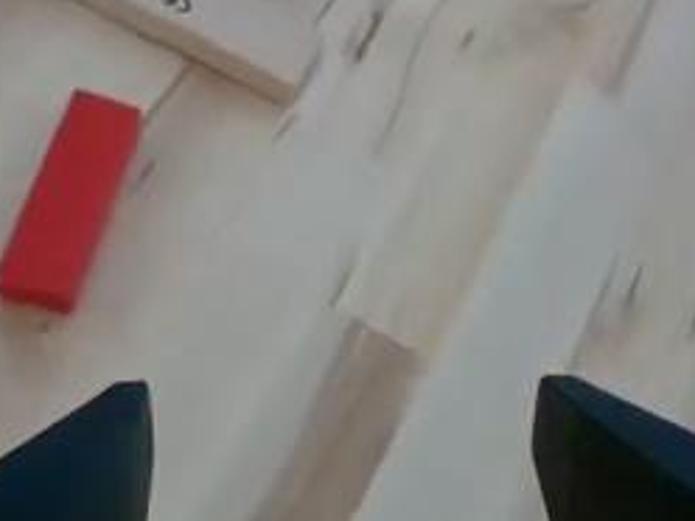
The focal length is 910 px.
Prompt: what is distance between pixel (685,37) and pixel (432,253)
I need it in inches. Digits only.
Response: 6.8

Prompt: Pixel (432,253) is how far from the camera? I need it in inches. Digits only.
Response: 13.1

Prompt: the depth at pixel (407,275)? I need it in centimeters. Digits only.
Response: 32.6

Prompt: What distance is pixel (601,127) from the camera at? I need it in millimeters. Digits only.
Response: 381

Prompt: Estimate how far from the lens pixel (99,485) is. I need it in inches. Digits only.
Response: 3.2

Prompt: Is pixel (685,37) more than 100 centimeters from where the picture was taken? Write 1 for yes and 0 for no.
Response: 0

